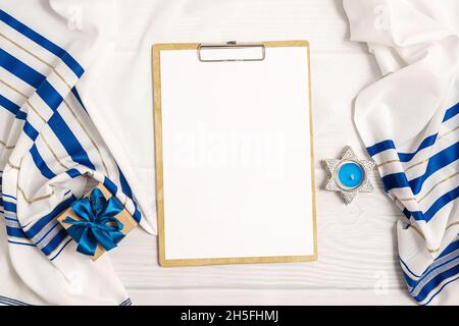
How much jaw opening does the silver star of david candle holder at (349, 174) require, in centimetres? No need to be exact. My estimate is 8 centimetres.
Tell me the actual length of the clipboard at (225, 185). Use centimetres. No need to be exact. Estimated 31 centimetres.
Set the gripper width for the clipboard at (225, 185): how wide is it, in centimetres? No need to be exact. 22 centimetres
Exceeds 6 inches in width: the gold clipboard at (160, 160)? yes
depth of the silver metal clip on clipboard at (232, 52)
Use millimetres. About 1117 millimetres from the camera.
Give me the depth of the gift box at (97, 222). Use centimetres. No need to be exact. 107 centimetres or so.
